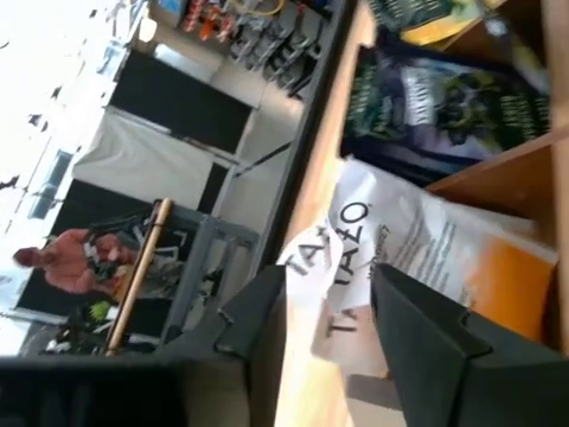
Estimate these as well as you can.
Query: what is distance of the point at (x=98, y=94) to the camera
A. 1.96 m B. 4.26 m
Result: B
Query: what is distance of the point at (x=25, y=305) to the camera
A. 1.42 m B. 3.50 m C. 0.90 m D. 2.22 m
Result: B
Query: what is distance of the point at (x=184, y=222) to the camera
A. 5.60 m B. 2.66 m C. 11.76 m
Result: B
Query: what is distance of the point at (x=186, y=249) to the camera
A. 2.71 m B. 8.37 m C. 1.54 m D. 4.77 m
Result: A
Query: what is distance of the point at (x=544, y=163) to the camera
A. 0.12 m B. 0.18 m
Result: A
